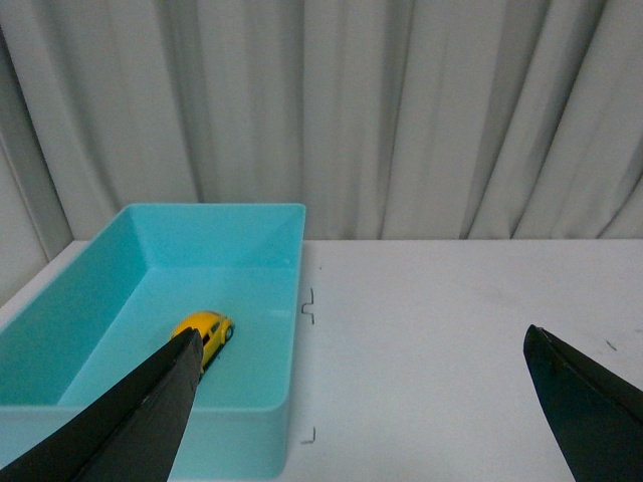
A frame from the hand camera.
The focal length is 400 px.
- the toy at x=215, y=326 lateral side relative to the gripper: Left.
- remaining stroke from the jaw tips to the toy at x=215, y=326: 235 millimeters.
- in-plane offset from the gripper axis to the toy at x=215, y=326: 116 millimeters to the left and 205 millimeters down.
